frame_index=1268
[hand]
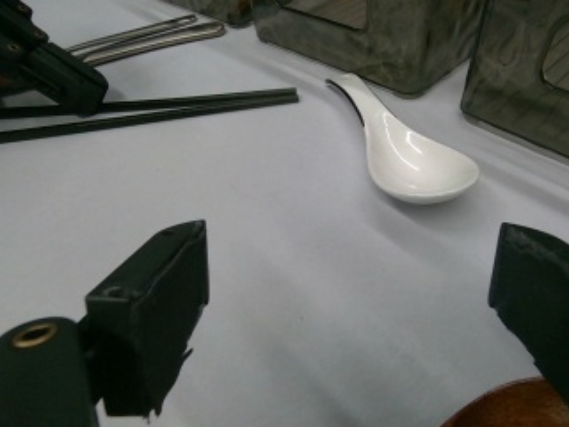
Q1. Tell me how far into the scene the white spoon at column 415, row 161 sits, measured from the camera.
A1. Approximately 6.8 inches

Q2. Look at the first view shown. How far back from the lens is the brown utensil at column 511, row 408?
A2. Approximately 4.0 inches

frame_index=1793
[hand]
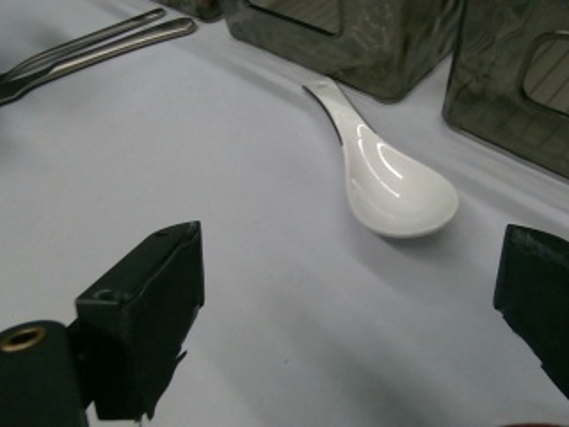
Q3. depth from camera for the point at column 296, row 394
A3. Approximately 5.5 inches

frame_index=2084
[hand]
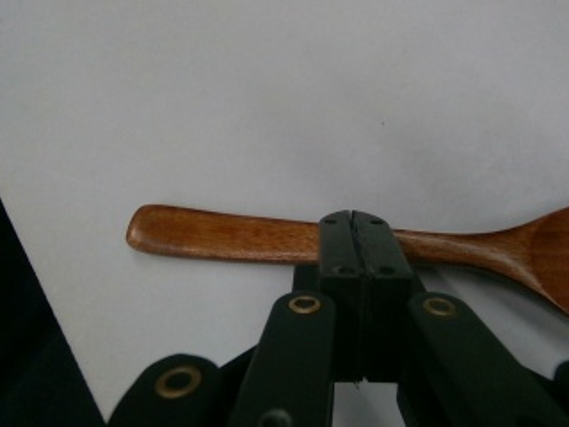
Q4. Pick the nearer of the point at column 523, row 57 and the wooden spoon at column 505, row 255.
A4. The wooden spoon at column 505, row 255

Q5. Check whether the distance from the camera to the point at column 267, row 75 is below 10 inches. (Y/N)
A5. Y

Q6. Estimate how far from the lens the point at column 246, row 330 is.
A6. Approximately 4.4 inches

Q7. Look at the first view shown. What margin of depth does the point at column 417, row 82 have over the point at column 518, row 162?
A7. Approximately 1.5 inches

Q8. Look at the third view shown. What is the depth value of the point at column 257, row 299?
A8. Approximately 4.4 inches

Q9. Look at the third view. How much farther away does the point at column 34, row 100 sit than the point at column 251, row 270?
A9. Approximately 2.3 inches

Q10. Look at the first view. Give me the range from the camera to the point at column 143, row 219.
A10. Approximately 7.5 inches

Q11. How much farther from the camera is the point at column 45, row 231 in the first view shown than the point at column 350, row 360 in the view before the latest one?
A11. 2.1 inches

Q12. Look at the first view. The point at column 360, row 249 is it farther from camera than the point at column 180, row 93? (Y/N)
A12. N

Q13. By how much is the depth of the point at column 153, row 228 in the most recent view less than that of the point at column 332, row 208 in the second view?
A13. 2.2 inches

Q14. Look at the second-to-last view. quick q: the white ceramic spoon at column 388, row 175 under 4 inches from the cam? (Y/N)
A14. N

